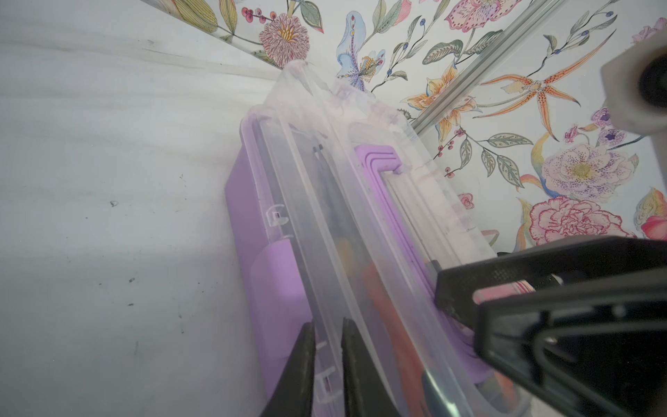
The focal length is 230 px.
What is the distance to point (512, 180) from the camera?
1.836 feet

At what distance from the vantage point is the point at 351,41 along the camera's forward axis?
1.513ft

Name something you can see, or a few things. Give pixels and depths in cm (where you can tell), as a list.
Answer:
- latch (278, 285): 12.0 cm
- clear lid (325, 202)

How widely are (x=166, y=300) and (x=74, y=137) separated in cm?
12.7

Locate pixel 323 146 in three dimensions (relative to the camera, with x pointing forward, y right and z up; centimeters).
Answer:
(13.1, -0.4, 2.9)

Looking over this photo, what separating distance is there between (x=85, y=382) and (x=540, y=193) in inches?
28.44

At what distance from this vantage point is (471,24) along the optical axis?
1.713ft

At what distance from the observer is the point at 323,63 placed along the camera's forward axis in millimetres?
477

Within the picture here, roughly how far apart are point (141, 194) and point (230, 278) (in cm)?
8.5

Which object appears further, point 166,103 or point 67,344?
point 166,103

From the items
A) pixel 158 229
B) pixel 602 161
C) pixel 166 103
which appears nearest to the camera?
pixel 158 229

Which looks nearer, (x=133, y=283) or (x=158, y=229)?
(x=133, y=283)

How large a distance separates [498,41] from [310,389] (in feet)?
2.558

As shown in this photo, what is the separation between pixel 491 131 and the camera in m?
0.600

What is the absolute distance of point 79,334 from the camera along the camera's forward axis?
118 millimetres

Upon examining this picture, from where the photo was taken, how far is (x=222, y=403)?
0.138 m

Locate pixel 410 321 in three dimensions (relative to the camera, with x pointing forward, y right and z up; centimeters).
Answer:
(9.8, 3.3, -4.6)

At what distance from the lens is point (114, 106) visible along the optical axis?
19.3cm
